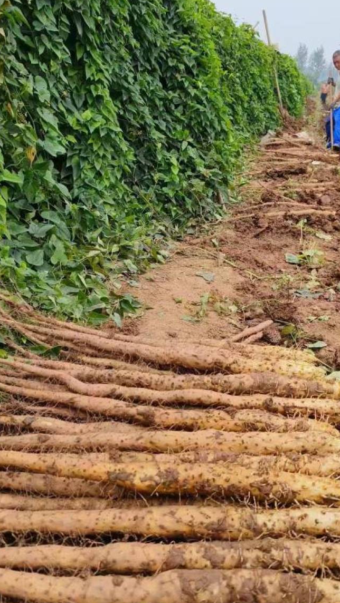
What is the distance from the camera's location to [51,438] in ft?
7.35

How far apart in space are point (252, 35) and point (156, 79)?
916 centimetres

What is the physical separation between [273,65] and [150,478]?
18.0 m

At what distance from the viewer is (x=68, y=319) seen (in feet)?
11.7

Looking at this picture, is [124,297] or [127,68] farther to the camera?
[127,68]

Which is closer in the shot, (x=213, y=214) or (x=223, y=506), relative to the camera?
(x=223, y=506)

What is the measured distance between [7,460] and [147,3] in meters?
5.45

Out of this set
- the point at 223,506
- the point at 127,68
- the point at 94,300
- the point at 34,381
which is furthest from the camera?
the point at 127,68

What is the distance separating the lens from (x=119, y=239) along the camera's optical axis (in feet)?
16.4

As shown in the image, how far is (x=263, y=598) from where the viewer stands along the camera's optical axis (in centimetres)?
163

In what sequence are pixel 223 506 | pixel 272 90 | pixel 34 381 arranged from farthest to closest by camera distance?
pixel 272 90 > pixel 34 381 > pixel 223 506

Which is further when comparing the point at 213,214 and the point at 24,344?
the point at 213,214

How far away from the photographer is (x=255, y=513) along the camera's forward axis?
1885 millimetres

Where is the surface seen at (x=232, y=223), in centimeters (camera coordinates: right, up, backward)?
(89, 112, -676)

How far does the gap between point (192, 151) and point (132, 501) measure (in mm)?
5242

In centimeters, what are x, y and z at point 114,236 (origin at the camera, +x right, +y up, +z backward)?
(-59, 69, -496)

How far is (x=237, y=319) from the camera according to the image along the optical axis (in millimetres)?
4087

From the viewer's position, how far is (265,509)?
191 cm

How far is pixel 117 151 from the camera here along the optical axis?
5.09 m

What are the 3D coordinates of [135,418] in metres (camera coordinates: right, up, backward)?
(-0.17, -0.60, -2.40)

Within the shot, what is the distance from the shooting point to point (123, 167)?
5.22 m

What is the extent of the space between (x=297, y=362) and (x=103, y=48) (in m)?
3.82

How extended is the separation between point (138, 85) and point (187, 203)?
1579 millimetres
